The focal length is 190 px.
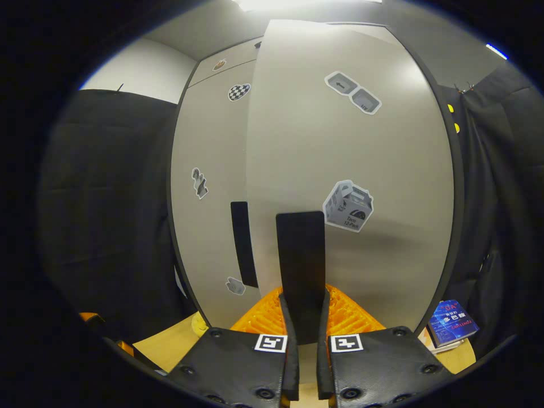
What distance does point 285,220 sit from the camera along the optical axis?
0.354 feet

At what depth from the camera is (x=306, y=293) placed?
0.353 feet

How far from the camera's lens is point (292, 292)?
108mm

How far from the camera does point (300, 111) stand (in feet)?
0.376

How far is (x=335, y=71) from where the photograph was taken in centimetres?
10.5

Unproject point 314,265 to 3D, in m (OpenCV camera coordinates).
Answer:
(0.026, 0.045, 0.108)

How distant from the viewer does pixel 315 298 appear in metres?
0.107

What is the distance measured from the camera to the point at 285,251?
10.8 centimetres

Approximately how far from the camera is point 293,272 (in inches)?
4.23

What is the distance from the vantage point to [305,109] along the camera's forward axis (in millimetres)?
114
